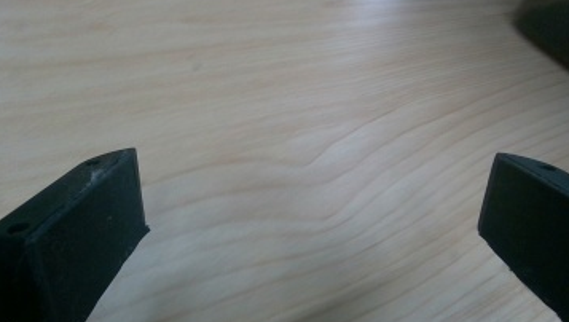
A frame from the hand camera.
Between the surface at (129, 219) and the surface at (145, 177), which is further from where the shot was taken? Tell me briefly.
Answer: Probably the surface at (145, 177).
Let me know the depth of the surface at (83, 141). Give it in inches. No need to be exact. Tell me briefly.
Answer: About 5 inches.
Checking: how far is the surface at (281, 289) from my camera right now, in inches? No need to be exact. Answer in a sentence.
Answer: It's 5 inches away.
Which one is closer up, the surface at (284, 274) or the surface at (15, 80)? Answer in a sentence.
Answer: I'd say the surface at (284, 274).
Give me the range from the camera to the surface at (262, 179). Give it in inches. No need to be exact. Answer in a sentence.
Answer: The depth is 5 inches.
